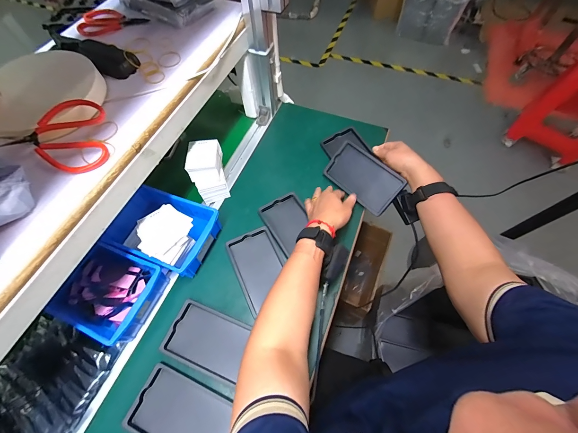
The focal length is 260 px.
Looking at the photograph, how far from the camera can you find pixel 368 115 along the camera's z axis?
1.93 m

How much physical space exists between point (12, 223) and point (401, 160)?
23.63 inches

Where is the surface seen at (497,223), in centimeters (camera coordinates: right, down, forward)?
(71.3, 2.5, 90.2)

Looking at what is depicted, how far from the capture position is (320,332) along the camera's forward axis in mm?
446

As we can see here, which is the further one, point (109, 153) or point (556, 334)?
point (109, 153)

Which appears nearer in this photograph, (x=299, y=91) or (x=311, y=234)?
(x=311, y=234)

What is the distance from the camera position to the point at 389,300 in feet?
2.86

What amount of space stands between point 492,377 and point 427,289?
0.61m

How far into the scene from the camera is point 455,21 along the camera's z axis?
71.60 inches

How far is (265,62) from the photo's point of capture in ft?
1.88

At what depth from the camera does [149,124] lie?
38.1 centimetres

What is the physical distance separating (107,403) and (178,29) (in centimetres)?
64.4

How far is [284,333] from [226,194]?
13.55 inches

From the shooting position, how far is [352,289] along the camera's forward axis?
43.92 inches

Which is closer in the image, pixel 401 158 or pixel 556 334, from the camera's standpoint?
pixel 556 334

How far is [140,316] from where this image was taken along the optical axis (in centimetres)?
45.0

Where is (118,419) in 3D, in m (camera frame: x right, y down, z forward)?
(-0.257, 0.305, 0.396)

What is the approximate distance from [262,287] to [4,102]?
0.47 metres

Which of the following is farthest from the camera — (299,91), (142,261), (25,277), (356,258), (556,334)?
(299,91)

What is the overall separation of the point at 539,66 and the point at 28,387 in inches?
104.60

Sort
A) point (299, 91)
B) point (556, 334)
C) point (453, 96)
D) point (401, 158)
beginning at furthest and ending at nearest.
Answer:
point (299, 91)
point (453, 96)
point (401, 158)
point (556, 334)

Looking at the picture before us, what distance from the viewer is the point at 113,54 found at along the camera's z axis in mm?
425

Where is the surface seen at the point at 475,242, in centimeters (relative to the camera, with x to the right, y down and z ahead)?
(29.7, 4.1, 42.0)
